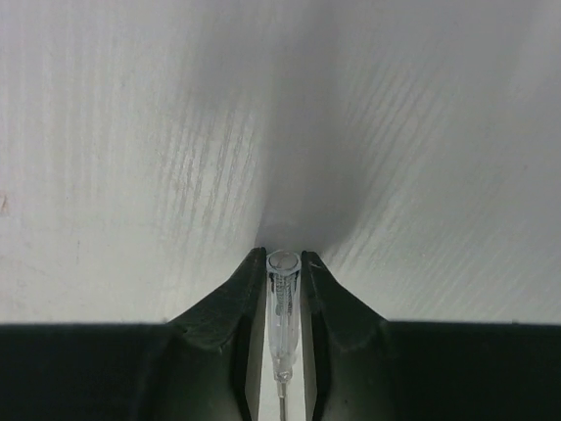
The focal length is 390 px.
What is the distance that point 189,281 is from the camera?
158mm

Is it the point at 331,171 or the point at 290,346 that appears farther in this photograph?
the point at 290,346

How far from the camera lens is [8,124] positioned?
12.9 cm

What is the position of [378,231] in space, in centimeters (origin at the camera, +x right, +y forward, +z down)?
(3.6, 14.2, 0.8)

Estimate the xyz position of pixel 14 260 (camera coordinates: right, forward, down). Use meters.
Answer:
(-0.108, 0.158, 0.021)

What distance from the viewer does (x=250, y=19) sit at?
0.11m

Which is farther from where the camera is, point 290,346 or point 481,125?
point 290,346

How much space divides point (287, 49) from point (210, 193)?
0.181 feet

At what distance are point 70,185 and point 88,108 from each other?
31mm

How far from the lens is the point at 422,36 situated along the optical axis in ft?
0.36

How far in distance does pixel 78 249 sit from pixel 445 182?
14.0 cm

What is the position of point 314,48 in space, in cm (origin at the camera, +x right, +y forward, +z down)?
(1.0, 11.2, -4.7)

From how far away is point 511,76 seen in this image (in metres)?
0.11

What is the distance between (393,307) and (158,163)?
109mm

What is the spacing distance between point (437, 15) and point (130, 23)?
0.09m

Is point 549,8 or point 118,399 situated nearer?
point 118,399

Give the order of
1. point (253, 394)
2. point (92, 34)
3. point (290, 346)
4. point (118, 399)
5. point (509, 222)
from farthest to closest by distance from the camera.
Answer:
1. point (290, 346)
2. point (509, 222)
3. point (92, 34)
4. point (253, 394)
5. point (118, 399)

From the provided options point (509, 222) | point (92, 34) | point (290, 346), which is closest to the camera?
point (92, 34)

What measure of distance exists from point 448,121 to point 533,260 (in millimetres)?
69

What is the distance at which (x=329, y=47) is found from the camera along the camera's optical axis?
112 millimetres

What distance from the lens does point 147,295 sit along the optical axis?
0.535 feet

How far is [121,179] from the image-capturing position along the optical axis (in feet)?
0.45

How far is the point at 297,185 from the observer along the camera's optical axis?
13.5 centimetres
